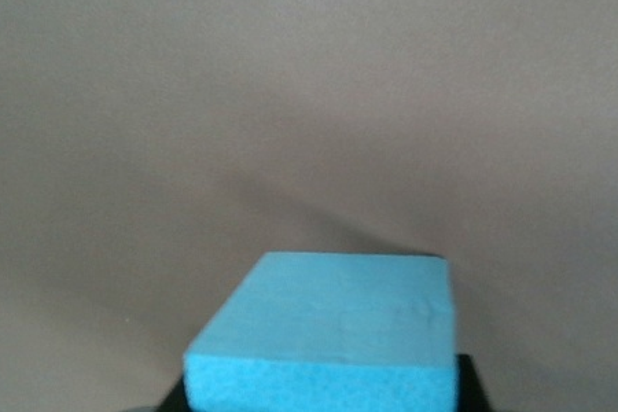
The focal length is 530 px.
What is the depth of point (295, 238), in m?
0.169
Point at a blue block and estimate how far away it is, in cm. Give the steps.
Position in the image: (322, 374)
Edges: (186, 381), (456, 381)
Apparent size = 456 − 186 = 270 px
Actual size ≈ 5.8 cm
Distance from the camera = focal length × actual size ÷ apparent size = 530 × 5.8 ÷ 270 = 11.4 cm
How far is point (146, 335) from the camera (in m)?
0.183
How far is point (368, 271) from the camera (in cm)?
15.5
